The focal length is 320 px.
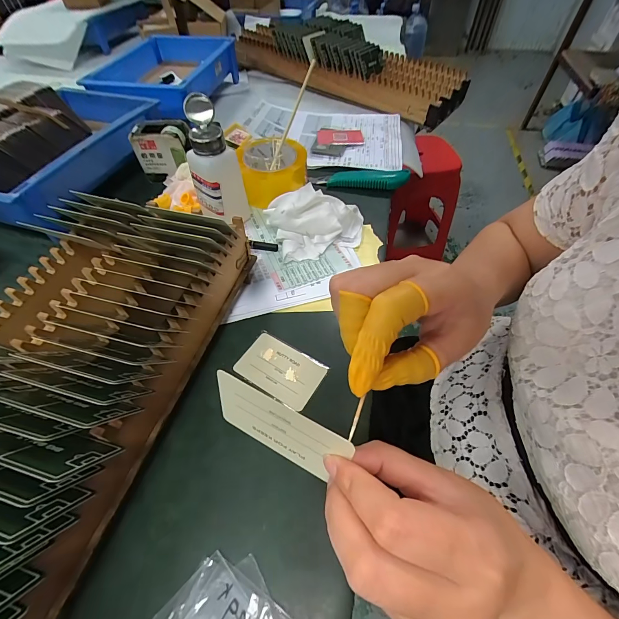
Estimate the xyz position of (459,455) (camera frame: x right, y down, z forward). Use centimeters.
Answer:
(16.5, 16.1, 34.8)

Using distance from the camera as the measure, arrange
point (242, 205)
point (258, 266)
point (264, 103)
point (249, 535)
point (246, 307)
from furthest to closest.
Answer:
point (264, 103), point (242, 205), point (258, 266), point (246, 307), point (249, 535)

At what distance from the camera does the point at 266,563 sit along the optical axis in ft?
0.76

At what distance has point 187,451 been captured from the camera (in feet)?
0.92

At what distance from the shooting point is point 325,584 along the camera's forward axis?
0.22 m

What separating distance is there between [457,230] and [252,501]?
5.212 ft

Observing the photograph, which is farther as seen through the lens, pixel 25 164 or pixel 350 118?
pixel 350 118

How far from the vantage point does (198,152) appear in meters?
0.37

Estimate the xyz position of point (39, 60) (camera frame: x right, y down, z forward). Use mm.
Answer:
(-696, -641, 813)

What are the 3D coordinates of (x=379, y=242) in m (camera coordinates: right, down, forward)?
(0.098, -0.094, 0.441)

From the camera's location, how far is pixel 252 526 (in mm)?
246

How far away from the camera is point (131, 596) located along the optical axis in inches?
8.78

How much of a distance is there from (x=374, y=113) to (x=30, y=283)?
2.120 ft

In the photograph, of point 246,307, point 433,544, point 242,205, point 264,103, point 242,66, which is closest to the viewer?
point 433,544

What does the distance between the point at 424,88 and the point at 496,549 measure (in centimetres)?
75.4

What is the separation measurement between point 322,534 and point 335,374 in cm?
13.3

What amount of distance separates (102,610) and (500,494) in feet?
1.13

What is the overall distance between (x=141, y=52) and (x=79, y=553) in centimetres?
95.2

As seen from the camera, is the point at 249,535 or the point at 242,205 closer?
the point at 249,535

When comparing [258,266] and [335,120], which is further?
[335,120]

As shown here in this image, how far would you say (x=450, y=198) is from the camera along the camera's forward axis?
3.937 ft

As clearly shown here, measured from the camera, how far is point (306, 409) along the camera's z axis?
29.9 centimetres
